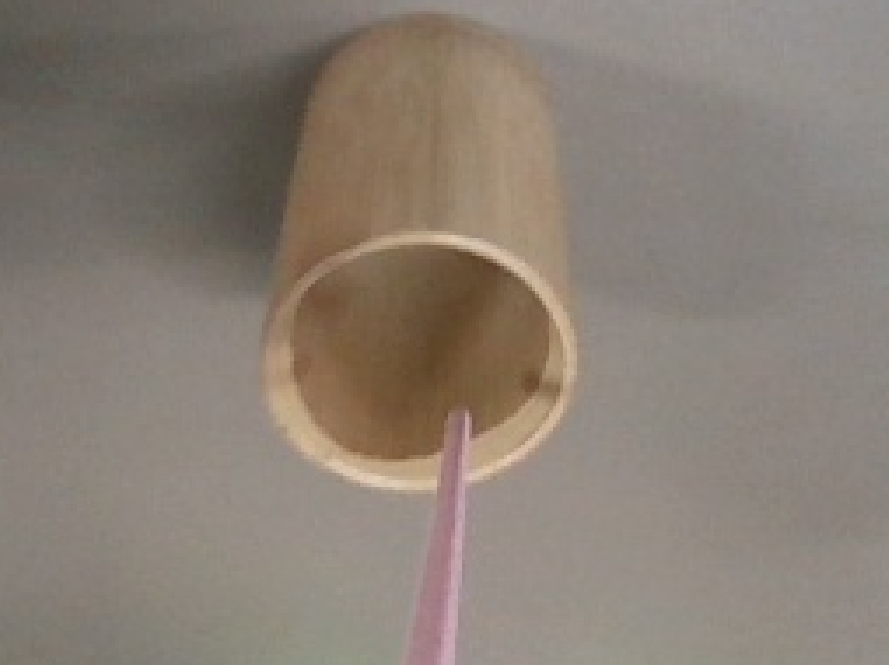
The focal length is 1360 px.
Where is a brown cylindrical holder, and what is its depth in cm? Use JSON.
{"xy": [418, 309], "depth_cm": 41.0}
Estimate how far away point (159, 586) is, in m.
0.572
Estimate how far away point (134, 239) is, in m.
0.468
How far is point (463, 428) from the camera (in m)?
0.322
